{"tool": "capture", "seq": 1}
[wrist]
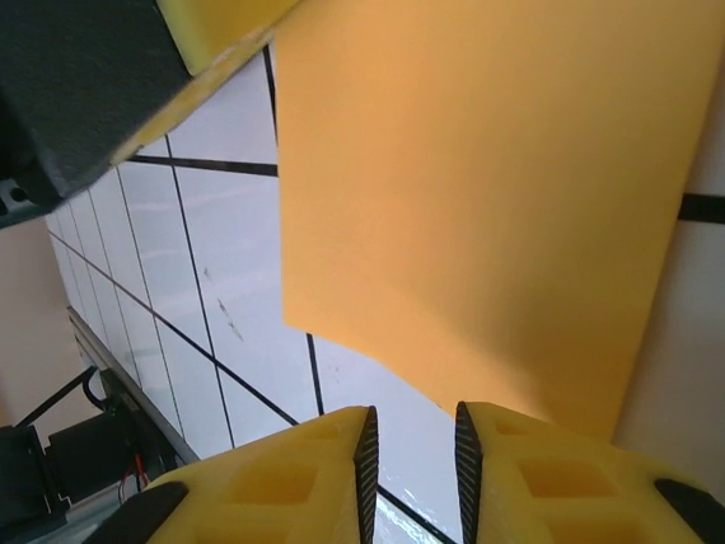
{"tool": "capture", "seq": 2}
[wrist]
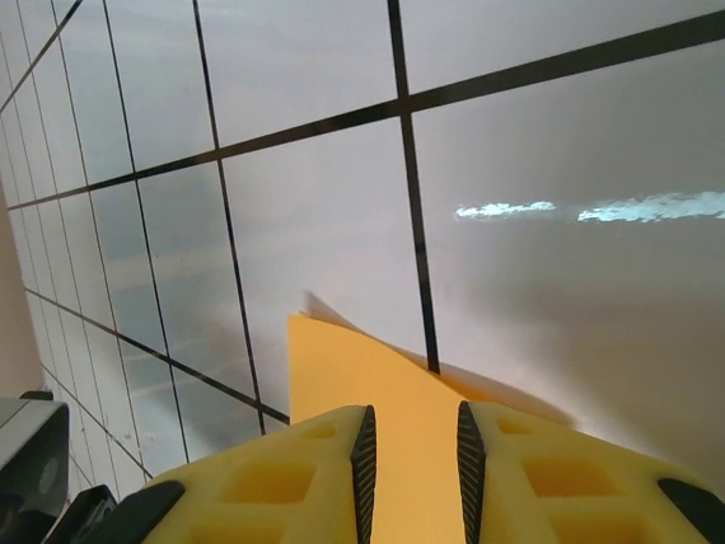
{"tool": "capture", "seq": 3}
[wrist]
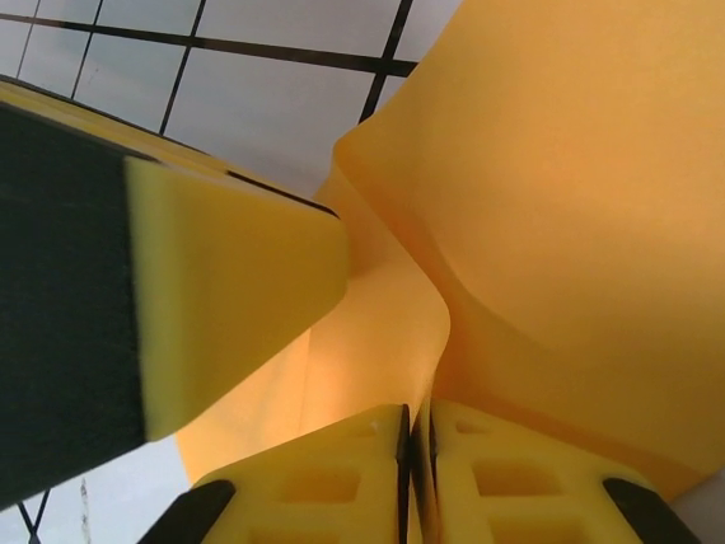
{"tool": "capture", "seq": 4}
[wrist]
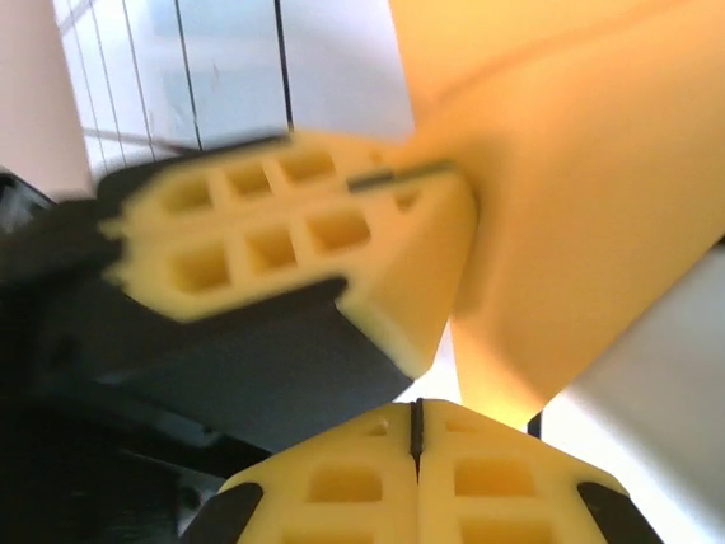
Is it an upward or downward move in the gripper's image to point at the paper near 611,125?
up
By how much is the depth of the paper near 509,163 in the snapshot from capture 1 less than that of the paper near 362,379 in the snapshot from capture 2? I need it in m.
0.053
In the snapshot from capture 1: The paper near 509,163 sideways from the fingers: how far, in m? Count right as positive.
0.017
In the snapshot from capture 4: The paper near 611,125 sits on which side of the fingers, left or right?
right
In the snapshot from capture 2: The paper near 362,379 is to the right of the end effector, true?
No.
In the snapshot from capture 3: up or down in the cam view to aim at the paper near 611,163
up
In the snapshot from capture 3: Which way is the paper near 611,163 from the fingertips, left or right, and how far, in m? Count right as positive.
0.033
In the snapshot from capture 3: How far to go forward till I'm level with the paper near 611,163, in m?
0.016
